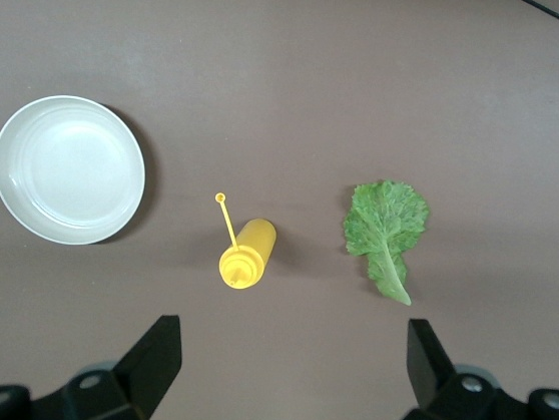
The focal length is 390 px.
To sit in the horizontal centre of the image, should the green lettuce leaf move right or left? Return JSON.
Answer:
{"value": "left"}
which direction does the green lettuce leaf need to be dragged to reach the yellow squeeze bottle, right or left? Return JSON.
Answer:
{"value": "left"}
